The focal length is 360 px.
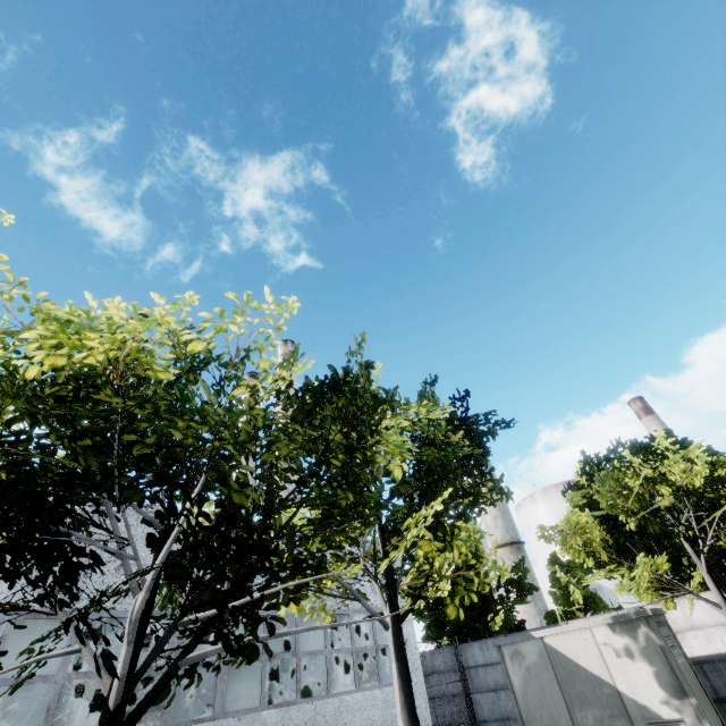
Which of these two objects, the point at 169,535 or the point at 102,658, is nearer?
the point at 102,658

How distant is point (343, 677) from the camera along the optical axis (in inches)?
696

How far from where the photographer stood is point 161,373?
455cm

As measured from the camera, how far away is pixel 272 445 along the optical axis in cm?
517

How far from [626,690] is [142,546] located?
15082 mm

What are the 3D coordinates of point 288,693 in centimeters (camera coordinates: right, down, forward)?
(-253, 1125, 1235)

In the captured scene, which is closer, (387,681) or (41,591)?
(41,591)

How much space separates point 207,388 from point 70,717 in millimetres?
20696

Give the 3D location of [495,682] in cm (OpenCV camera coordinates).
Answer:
(598, 1445, 1642)

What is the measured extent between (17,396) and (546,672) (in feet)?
54.4

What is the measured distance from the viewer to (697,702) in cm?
989

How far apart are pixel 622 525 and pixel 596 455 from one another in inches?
185

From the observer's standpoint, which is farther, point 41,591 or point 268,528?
point 41,591

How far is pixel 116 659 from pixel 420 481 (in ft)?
23.1

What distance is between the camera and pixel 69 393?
415 cm

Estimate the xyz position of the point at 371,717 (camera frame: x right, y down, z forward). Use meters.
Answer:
(0.30, 12.48, 12.78)

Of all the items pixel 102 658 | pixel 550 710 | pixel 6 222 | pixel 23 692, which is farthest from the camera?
pixel 23 692

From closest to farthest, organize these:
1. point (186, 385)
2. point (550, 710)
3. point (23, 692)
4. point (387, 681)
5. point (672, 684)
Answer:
1. point (186, 385)
2. point (672, 684)
3. point (550, 710)
4. point (387, 681)
5. point (23, 692)

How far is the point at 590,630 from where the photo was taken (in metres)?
12.0

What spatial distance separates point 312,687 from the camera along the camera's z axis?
1300 centimetres

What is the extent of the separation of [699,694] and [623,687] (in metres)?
1.93

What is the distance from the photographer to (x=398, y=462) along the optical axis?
7.46 meters

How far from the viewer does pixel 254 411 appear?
155 inches
